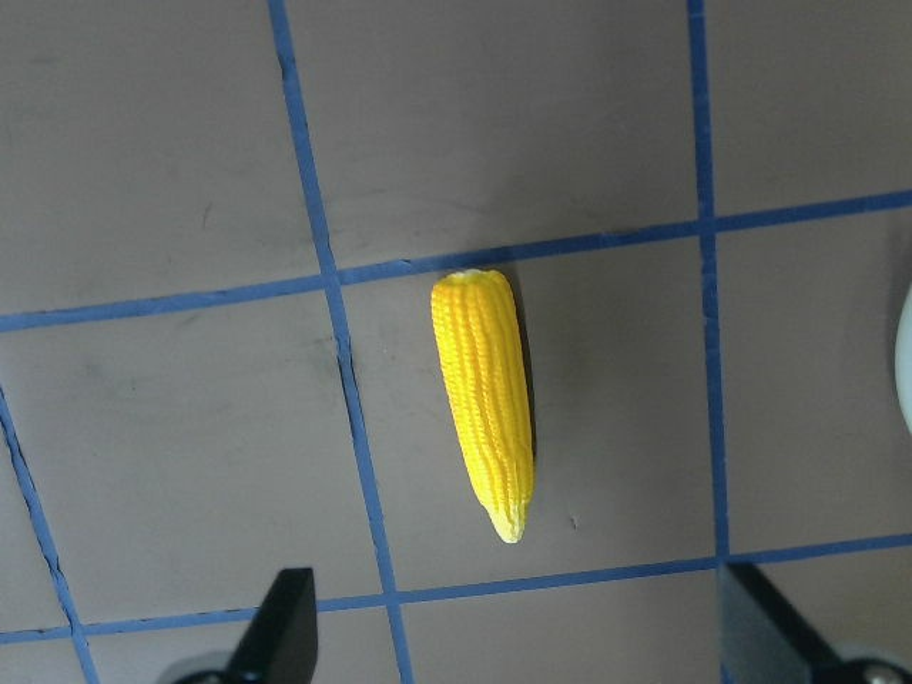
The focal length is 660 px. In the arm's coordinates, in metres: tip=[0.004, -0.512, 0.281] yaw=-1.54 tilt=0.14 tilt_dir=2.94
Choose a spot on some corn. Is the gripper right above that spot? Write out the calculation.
Corn: pixel (473, 309)
Where the gripper would land: (494, 346)
Error right in the image ≈ -0.012 m
Error up in the image ≈ 0.021 m
Image right, in the arm's axes = (cos(yaw), sin(yaw)) = (cos(-1.54), sin(-1.54)) = (0.031, -1.000)
Image up, in the arm's axes = (-sin(yaw), cos(yaw)) = (1.000, 0.031)
Move = error right × image right + error up × image up = -0.012 × (0.031, -1.000) + 0.021 × (1.000, 0.031) = (0.021, 0.013) m
Target = tip + move = (0.004, -0.512) + (0.021, 0.013) = (0.025, -0.499) m
Distance to move = √(0.021² + 0.013²) = 0.025 m
Lined up (within 0.02 m)? 0.025 ≥ 0.02, so no
